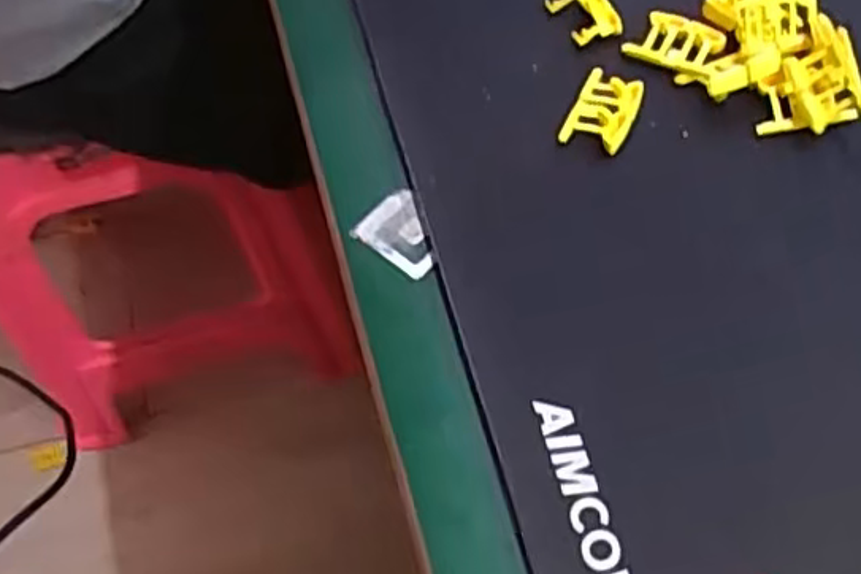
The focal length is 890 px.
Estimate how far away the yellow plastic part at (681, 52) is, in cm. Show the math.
Opposite edges: (627, 41), (704, 81)
True span ≈ 4.0 cm
Apparent span = √((704 − 627)² + (81 − 41)²) = 87 px
Depth = focal length × true span / apparent span = 890 × 4.0 / 87 = 40.9 cm
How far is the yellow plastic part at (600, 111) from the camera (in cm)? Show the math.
Opposite edges: (601, 67), (566, 144)
True span ≈ 3.7 cm
Apparent span = √((601 − 566)² + (144 − 67)²) = 85 px
Depth = focal length × true span / apparent span = 890 × 3.7 / 85 = 38.7 cm
